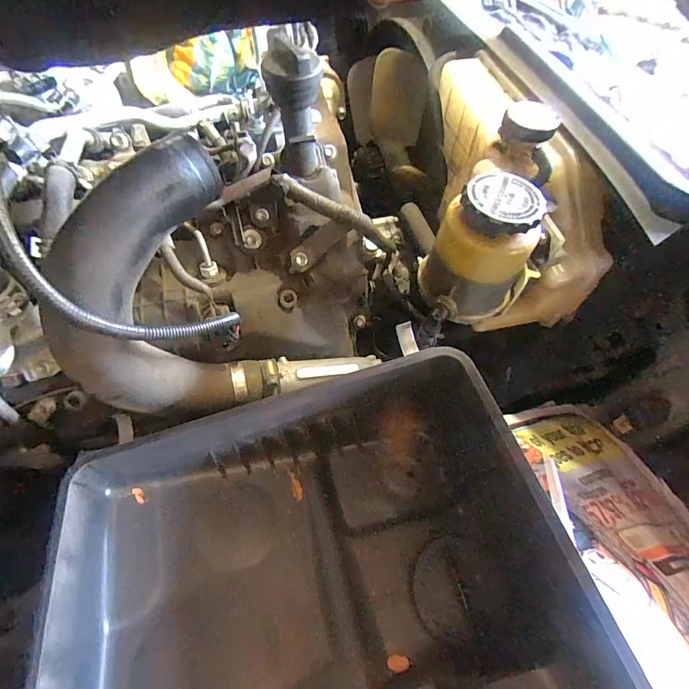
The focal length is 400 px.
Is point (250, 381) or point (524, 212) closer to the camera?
point (524, 212)

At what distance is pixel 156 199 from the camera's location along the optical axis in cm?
26.5

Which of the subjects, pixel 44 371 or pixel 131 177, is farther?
pixel 44 371

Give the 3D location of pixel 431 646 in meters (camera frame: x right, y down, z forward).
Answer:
(0.063, 0.217, 0.292)

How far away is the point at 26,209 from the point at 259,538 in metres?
0.360

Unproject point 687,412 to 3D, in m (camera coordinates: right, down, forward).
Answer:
(0.390, 0.077, 0.460)

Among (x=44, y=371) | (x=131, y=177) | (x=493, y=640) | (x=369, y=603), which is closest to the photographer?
(x=131, y=177)

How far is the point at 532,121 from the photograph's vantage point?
373 mm

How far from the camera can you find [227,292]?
409mm

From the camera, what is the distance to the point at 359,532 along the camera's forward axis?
1.153 ft

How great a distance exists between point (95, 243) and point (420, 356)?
0.235 metres

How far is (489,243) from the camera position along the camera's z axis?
1.051 ft

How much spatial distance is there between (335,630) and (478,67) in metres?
0.588

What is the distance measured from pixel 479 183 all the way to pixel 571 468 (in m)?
0.288

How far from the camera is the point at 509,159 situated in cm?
38.3

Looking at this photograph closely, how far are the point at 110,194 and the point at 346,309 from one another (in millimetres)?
261

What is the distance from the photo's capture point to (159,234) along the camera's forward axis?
0.273m

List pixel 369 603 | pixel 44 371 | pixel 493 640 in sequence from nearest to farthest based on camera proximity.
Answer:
1. pixel 493 640
2. pixel 369 603
3. pixel 44 371

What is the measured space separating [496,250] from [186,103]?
1.537 ft

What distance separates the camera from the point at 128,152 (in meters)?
0.445

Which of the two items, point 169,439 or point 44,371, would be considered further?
point 44,371

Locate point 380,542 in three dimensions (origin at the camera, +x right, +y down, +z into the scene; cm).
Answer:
(3.0, 17.0, 34.7)

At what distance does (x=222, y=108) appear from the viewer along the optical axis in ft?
1.762
